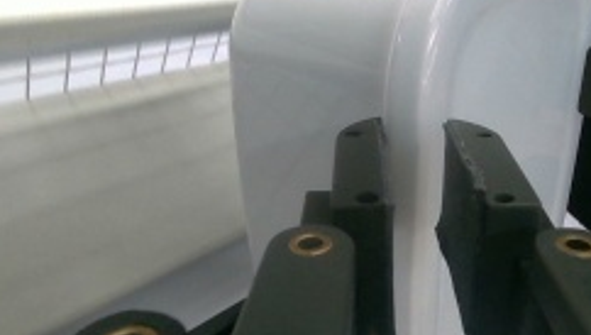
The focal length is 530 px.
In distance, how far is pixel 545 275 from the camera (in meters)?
0.065

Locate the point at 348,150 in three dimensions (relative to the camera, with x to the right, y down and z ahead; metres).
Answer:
(0.010, -0.003, 0.100)

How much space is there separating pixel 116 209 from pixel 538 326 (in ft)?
1.025

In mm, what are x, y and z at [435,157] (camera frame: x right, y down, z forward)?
(34, -2, 125)

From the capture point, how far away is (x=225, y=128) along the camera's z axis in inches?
16.97

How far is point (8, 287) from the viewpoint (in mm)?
296

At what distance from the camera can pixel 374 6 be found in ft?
0.432

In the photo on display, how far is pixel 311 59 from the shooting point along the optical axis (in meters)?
0.145

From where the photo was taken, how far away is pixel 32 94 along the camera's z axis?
1.271 feet

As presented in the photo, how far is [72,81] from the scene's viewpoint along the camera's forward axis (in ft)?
1.342

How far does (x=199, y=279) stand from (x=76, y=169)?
0.103 m

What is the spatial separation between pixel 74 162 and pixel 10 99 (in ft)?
0.211

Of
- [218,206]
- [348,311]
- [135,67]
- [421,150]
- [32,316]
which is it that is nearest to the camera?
[348,311]

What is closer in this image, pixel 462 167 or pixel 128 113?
pixel 462 167

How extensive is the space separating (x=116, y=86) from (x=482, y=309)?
1.256 ft

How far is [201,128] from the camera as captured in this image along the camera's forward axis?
0.421 meters

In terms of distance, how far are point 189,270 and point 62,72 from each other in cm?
17.7

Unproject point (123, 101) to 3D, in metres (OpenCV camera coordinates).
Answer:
(-0.123, -0.048, 0.410)

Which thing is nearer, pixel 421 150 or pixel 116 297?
pixel 421 150

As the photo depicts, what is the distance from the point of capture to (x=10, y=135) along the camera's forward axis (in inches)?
14.12

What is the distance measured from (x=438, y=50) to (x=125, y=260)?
26.3 cm

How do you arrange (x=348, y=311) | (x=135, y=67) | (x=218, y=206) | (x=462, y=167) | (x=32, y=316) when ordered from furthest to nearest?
(x=135, y=67), (x=218, y=206), (x=32, y=316), (x=462, y=167), (x=348, y=311)

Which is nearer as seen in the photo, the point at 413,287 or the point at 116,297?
the point at 413,287
